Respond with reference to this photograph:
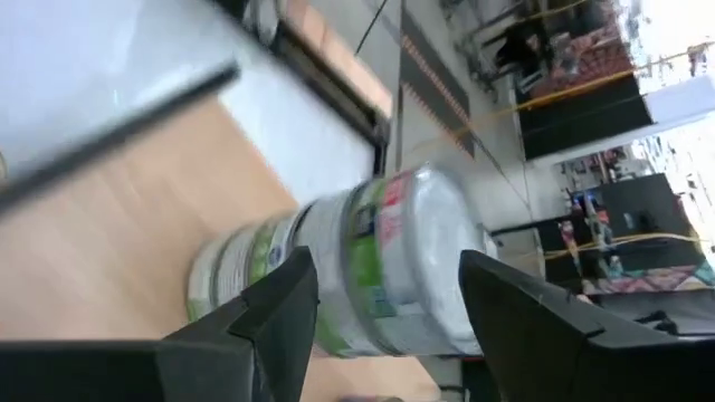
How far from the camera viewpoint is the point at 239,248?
0.20 m

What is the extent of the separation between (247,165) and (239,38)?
302mm

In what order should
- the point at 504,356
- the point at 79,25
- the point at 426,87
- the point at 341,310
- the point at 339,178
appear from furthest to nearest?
the point at 426,87 > the point at 339,178 > the point at 79,25 > the point at 341,310 > the point at 504,356

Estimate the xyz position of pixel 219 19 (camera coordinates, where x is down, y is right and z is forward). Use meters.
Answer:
(-0.240, -0.187, 0.465)

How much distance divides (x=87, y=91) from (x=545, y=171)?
17.443ft

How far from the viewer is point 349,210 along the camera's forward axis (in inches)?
6.28

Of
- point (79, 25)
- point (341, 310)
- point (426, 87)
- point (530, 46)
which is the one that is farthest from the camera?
point (530, 46)

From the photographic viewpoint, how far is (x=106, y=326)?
0.584 ft

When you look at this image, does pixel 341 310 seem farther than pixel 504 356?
Yes

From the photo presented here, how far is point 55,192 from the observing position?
17.4cm

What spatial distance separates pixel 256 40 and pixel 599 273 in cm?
288.3

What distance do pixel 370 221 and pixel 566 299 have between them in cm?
8.5

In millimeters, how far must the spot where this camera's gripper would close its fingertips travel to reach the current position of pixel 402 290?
27

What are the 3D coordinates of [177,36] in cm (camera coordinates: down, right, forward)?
(-19.3, -21.3, 41.0)

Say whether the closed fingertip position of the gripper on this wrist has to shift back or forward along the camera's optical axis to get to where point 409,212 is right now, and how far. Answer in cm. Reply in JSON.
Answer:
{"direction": "forward", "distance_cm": 3.0}

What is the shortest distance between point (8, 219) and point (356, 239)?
0.15 meters

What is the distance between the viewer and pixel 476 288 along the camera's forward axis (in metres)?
0.10

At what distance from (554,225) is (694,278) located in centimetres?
126.5

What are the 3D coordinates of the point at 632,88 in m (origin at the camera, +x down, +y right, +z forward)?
(-1.338, 3.112, 4.130)

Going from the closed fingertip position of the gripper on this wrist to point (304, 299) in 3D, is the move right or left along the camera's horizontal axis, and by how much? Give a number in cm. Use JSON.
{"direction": "left", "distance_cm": 2.5}

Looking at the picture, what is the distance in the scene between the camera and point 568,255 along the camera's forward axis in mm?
2721

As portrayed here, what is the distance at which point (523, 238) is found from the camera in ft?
11.47

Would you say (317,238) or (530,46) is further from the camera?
(530,46)

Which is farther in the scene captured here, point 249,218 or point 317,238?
point 249,218

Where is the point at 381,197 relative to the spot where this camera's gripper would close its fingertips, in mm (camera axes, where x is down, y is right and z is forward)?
(-22, -3, 43)

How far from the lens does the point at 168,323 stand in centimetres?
20.0

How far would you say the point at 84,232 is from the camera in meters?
0.18
